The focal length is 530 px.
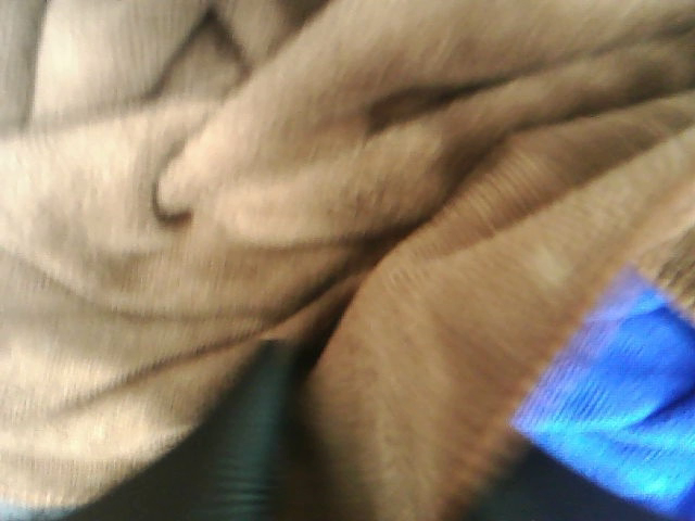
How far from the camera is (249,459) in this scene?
0.073 m

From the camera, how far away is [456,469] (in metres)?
0.071

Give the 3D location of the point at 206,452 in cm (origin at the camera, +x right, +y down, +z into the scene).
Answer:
(-1.9, 3.0, 7.4)

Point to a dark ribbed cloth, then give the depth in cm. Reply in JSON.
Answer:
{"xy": [244, 457], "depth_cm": 7.3}

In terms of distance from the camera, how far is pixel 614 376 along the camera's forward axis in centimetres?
12.5

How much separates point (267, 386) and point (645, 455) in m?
0.105

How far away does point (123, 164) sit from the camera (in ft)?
0.335

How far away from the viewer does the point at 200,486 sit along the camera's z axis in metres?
0.066

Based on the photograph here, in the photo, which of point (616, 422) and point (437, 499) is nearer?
point (437, 499)

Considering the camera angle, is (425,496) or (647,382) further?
(647,382)

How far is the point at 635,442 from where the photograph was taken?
0.446ft

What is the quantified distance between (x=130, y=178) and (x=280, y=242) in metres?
0.031

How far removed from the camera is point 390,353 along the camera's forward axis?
0.084m

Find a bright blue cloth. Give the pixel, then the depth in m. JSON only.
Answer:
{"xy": [619, 392], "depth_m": 0.126}

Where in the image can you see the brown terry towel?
(327,217)

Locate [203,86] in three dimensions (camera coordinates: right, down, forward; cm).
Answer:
(-2.7, -2.8, 10.1)

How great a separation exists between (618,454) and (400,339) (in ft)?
0.301

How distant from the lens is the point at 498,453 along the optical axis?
0.239 ft
